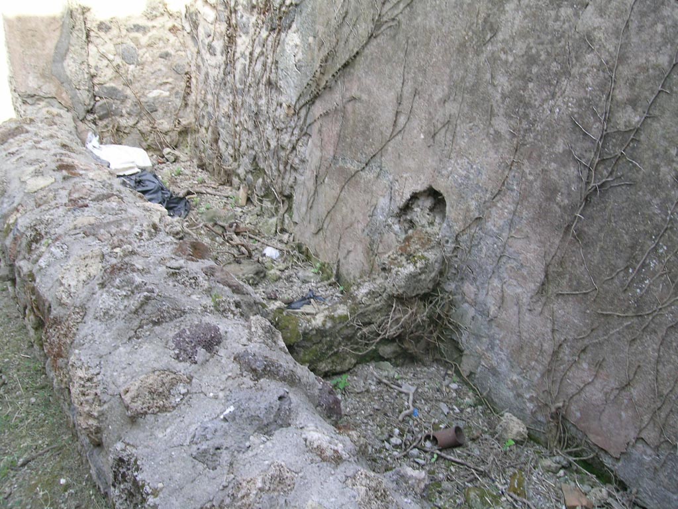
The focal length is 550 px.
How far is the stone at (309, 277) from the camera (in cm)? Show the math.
Opposite edges: (296, 276), (319, 276)
Physical size ≈ 13.3 cm
Apparent size = 319 - 296 = 23 px
Depth = focal length · physical size / apparent size = 550 · 13.3 / 23 = 318.0 cm
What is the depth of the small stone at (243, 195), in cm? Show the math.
Opposite edges: (243, 184), (242, 206)
Physical size ≈ 18.3 cm
Apparent size = √((243 - 242)² + (206 - 184)²) = 22 px
Depth = focal length · physical size / apparent size = 550 · 18.3 / 22 = 457.5 cm
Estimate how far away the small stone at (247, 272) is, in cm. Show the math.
Opposite edges: (226, 263), (261, 281)
Physical size ≈ 22.7 cm
Apparent size = √((261 - 226)² + (281 - 263)²) = 39 px
Depth = focal length · physical size / apparent size = 550 · 22.7 / 39 = 320.1 cm
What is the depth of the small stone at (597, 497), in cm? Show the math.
Opposite edges: (587, 496), (608, 496)
Physical size ≈ 7.3 cm
Apparent size = 608 - 587 = 21 px
Depth = focal length · physical size / apparent size = 550 · 7.3 / 21 = 191.2 cm
